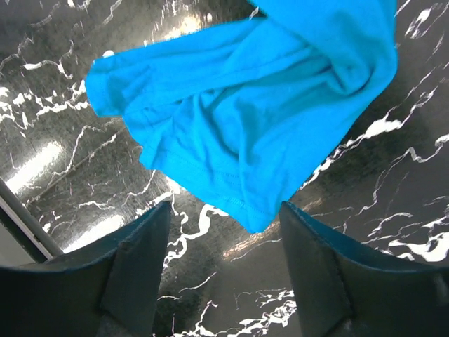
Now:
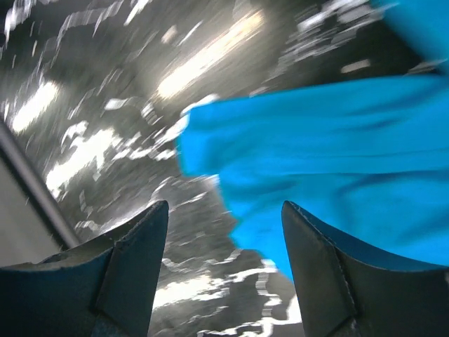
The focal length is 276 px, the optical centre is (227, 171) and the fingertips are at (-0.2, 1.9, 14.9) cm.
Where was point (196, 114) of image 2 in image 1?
[100, 64]
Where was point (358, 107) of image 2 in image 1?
[214, 44]
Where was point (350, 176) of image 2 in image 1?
[213, 94]
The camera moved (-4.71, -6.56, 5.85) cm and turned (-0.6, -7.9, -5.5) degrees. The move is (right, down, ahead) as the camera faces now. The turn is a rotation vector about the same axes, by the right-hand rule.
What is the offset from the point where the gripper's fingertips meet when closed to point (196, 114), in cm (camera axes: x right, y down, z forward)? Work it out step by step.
Same point in image 1: (100, 64)
Lens distortion: small
Corrected for the turn = (100, 64) rotated by (0.6, 7.9, 5.5) degrees = (153, 57)
Disparity in y = 57 - 114 = -57 px
Pixels from centre = 57 - 171 = -114 px
Depth = (focal length × move down - pixels from centre × move ahead) / disparity = (276 × (-6.56) - (-114) × 5.85) / (-57) = (-1810.56 - (-666.9)) / (-57) = -1143.66 / (-57) = 20.1 cm
Right of the camera = (x - centre x) × depth / focal length = (196 - 227) × 20.1 / 276 = -2.3 cm
Down from the camera = (y - centre y) × depth / focal length = (114 - 171) × 20.1 / 276 = -4.2 cm
From the fingertips = (right, down, depth) - fingertips = (-2.3, -4.2, 20.1) - (-0.2, 1.9, 14.9) = (-2.1, -6.1, 5.2) cm
Between the fingers? no
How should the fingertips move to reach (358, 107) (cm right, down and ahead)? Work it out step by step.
Same point in image 1: (214, 44)
Lens distortion: small
Corrected for the turn = (214, 44) rotated by (0.6, 7.9, 5.5) degrees = (265, 41)
Disparity in x = 265 - 358 = -93 px
Pixels from centre = 265 - 227 = 38 px
Depth = (focal length × move right - pixels from centre × move ahead) / disparity = (276 × (-4.71) - 38 × 5.85) / (-93) = (-1299.96 - 222.3) / (-93) = -1522.26 / (-93) = 16.4 cm
Right of the camera ≈ 7.9 cm
Down from the camera ≈ -3.8 cm
From the fingertips = (right, down, depth) - fingertips = (7.9, -3.8, 16.4) - (-0.2, 1.9, 14.9) = (8.1, -5.7, 1.5) cm
Between the fingers? no
